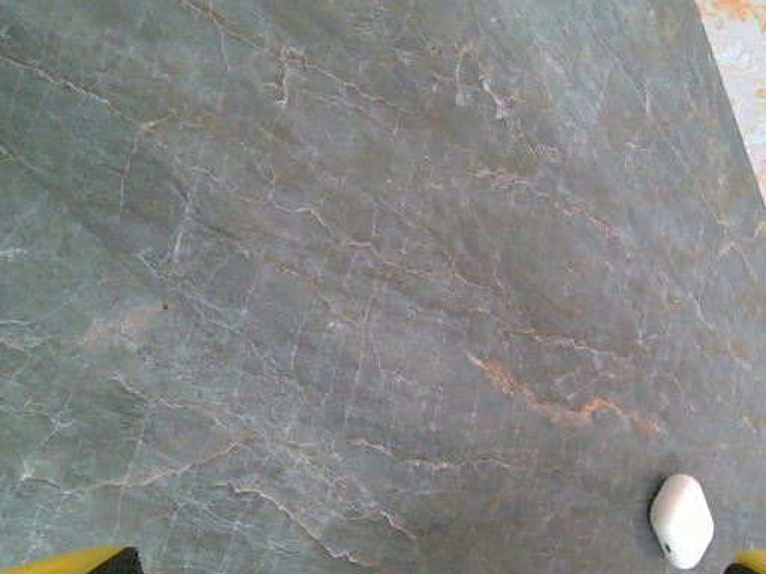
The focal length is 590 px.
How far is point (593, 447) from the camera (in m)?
0.332
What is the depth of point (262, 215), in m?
0.199
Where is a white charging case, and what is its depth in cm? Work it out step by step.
Position in the image: (681, 520)
Endpoints: (666, 479), (698, 561)
Apparent size = sqrt((698 - 666)^2 + (561 - 479)^2) = 88 px
Actual size ≈ 5.9 cm
Distance from the camera = focal length * actual size / apparent size = 590 * 5.9 / 88 = 39.6 cm
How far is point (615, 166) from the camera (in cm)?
33.7
